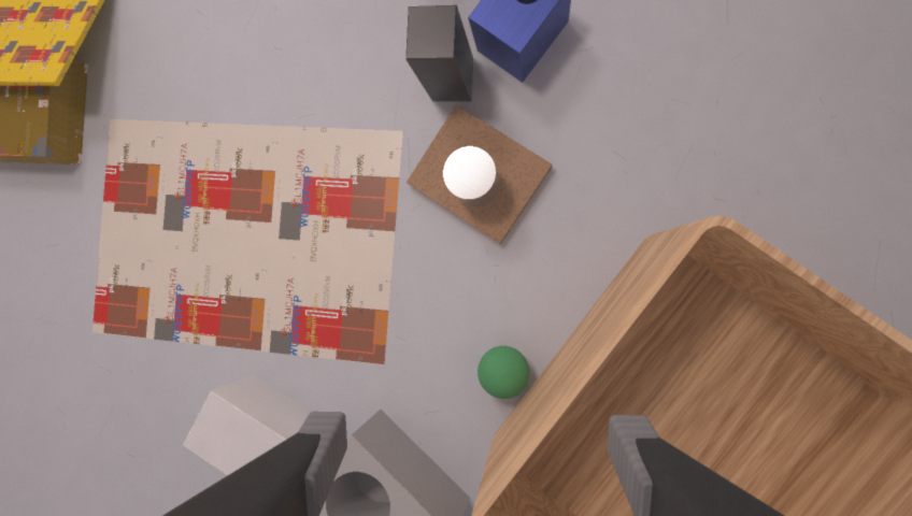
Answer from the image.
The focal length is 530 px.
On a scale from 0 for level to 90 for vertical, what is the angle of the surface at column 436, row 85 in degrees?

about 90°

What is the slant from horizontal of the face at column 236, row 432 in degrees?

about 0°

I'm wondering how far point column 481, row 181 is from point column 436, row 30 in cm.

about 11.0 cm

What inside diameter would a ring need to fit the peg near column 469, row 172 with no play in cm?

about 4.0 cm

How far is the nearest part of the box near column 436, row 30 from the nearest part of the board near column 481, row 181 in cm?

about 0.6 cm

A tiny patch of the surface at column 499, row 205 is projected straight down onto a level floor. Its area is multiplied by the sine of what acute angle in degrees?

about 90°

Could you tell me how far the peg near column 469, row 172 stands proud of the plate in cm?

about 5.0 cm

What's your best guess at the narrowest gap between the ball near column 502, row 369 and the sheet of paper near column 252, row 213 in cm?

about 8.8 cm

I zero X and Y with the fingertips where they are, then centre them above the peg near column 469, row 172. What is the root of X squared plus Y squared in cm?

about 11.6 cm

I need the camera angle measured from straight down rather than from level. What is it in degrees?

about 9°

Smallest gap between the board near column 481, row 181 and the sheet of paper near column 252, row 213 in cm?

about 1.0 cm

